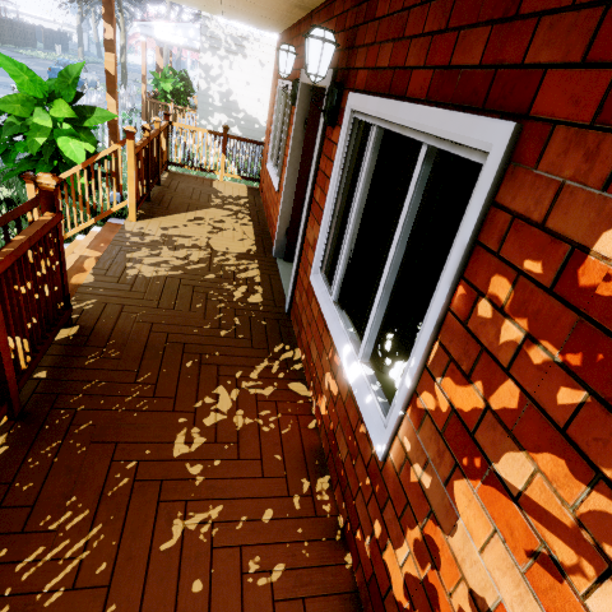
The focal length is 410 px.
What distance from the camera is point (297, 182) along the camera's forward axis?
5.32 m

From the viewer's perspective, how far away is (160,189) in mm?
7644

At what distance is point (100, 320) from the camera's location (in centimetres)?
364

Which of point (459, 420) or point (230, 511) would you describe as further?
point (230, 511)

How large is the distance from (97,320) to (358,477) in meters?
2.68

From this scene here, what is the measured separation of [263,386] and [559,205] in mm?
2581

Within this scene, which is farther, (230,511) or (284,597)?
(230,511)

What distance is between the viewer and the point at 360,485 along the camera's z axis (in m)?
2.04

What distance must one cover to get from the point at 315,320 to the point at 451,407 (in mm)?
2021

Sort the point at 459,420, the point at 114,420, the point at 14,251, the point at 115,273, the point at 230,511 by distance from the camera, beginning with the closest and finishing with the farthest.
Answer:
the point at 459,420 → the point at 230,511 → the point at 14,251 → the point at 114,420 → the point at 115,273

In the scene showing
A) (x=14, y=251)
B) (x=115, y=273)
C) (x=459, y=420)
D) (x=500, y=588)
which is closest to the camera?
(x=500, y=588)

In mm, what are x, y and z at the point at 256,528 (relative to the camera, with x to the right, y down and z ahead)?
(-260, 1209, 2133)

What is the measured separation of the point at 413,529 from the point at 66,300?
121 inches

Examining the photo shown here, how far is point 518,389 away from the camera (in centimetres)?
106

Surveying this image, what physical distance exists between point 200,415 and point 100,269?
2.43m

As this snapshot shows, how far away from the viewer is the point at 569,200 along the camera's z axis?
0.98 m

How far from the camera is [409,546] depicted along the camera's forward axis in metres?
1.49

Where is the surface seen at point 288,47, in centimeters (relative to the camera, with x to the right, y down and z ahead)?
(-16, -286, 490)

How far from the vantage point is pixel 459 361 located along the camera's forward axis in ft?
4.37

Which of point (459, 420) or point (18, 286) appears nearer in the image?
point (459, 420)

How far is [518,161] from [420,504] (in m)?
1.22

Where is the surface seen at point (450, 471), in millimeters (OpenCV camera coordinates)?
(493, 563, 1302)

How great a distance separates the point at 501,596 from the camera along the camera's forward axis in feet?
3.30
